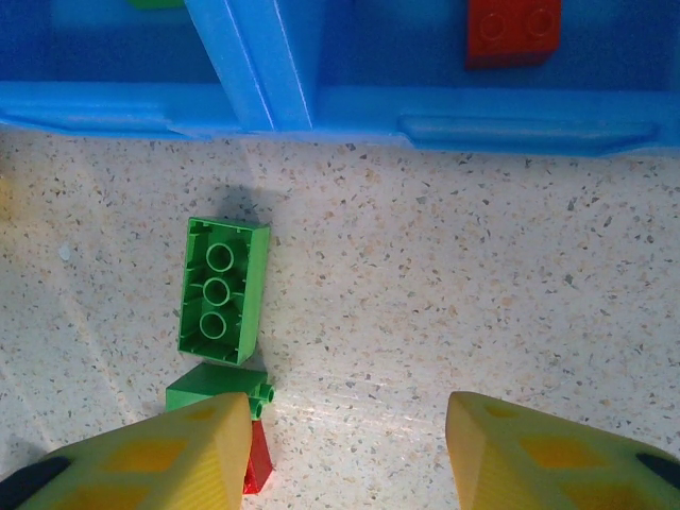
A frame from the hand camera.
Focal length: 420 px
Question: In the camera image, if the gripper moves a little to the left, is it moving away from or toward the long green lego at (221, 289)?
Answer: toward

Question: Sweeping your eyes across from the left edge, would the red brick at (513, 30) be seen after or before the midpoint?
Answer: after

Question: Going by the picture, should the red brick at (513, 30) be shifted left or right to make it more off-centre?
Answer: right

Question: Does a leftward nudge carry the long green lego at (221, 289) away from the centre or toward the centre of the image?
Answer: away from the centre

Question: If the photo were flipped upside down, which of the red brick at (513, 30) or the long green lego at (221, 289) would end up nearer the bottom edge?
Answer: the red brick

